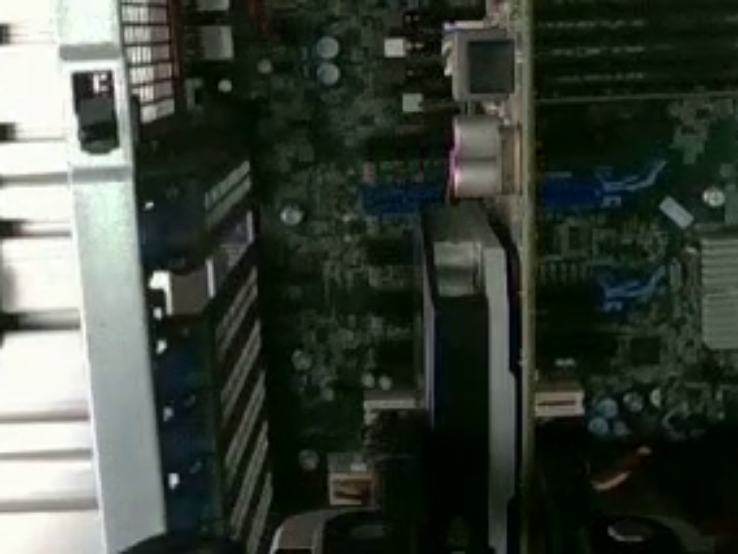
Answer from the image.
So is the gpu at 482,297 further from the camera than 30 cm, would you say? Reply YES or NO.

NO

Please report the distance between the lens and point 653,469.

36.8 cm

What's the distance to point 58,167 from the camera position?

42.3 cm

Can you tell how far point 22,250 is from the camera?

43.3 cm

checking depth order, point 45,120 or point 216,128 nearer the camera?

point 216,128

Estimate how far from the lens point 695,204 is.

39.5 cm

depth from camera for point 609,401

41.0 cm

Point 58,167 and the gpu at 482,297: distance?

32.0 cm

